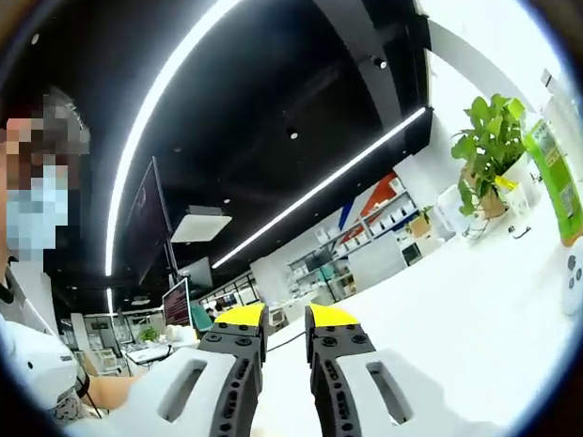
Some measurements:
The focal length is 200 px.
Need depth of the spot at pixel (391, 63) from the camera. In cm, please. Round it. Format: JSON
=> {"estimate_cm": 193}
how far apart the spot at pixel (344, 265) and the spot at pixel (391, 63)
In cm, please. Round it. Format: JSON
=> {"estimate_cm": 492}
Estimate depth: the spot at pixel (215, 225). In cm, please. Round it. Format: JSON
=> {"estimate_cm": 343}
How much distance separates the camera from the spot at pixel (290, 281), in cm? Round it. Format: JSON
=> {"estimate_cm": 567}
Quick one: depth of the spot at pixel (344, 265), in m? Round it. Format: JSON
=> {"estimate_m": 5.34}
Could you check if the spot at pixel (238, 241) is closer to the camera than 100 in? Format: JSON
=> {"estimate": false}
